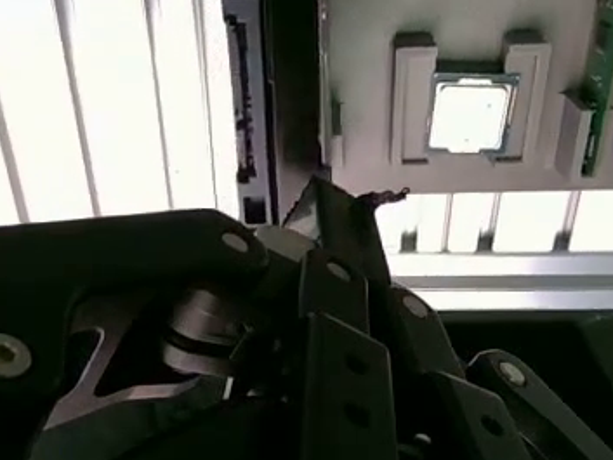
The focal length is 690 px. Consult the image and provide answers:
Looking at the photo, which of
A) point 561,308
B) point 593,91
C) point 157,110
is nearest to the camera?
point 593,91

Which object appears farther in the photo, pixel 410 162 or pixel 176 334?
pixel 410 162

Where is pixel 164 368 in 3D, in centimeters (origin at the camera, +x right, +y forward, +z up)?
(-2.3, 10.7, -2.2)

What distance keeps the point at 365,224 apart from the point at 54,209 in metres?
0.244

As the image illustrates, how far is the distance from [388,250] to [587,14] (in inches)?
5.59

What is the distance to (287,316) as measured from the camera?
0.110 m

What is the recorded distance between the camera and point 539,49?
293mm

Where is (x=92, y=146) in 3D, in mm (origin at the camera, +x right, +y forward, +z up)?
(-104, 334, 40)

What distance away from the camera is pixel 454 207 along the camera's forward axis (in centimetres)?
35.0

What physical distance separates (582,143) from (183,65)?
0.179 metres

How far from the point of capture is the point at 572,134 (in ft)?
1.000

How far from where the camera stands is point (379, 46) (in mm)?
303

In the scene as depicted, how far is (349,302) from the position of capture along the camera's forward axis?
0.372 feet

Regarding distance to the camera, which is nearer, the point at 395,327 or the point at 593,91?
the point at 395,327

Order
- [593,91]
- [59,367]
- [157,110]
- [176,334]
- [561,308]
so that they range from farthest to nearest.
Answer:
[561,308] → [157,110] → [593,91] → [176,334] → [59,367]

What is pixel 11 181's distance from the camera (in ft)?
1.121

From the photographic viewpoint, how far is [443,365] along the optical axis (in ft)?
0.370

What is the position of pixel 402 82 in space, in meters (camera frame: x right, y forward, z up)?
(0.041, 0.303, 0.063)

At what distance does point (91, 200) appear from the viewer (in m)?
0.348

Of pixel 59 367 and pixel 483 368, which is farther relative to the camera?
pixel 483 368

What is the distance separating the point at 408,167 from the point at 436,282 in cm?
7.8

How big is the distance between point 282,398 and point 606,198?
299 mm

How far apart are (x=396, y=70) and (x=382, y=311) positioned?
196mm
